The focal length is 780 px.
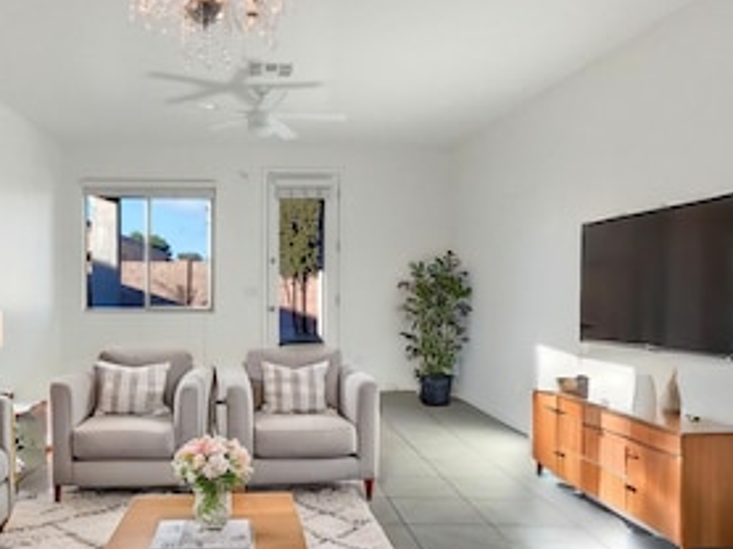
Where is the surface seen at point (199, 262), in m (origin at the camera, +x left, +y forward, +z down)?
(2.01, 8.97, -0.14)

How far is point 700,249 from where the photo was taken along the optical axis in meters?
4.45

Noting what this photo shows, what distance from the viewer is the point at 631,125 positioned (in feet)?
17.4

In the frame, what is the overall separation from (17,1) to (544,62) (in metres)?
3.61

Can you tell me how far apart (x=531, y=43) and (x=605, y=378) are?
2296mm

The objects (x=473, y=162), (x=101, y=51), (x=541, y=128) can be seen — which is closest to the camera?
(x=101, y=51)

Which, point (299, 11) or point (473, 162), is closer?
point (299, 11)

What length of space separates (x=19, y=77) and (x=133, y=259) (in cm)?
341

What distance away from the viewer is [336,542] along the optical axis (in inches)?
155

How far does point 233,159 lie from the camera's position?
8.86m

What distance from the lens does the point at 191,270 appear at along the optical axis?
8963mm

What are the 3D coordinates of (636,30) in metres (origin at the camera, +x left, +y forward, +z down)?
(-1.62, 5.17, -1.50)

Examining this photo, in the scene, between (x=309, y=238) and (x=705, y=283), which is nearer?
(x=705, y=283)

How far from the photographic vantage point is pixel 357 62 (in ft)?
18.8

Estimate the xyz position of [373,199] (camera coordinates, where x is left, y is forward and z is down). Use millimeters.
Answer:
(-13, 9199, -869)

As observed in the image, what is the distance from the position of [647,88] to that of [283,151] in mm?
4655

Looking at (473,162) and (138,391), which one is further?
(473,162)

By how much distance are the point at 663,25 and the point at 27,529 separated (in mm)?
4651

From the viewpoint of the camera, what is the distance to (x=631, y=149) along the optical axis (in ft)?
17.4

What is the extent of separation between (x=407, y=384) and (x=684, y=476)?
5.57m

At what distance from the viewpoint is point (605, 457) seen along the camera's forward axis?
4.64m

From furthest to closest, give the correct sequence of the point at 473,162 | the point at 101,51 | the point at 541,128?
the point at 473,162 → the point at 541,128 → the point at 101,51

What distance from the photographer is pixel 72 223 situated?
8.60m
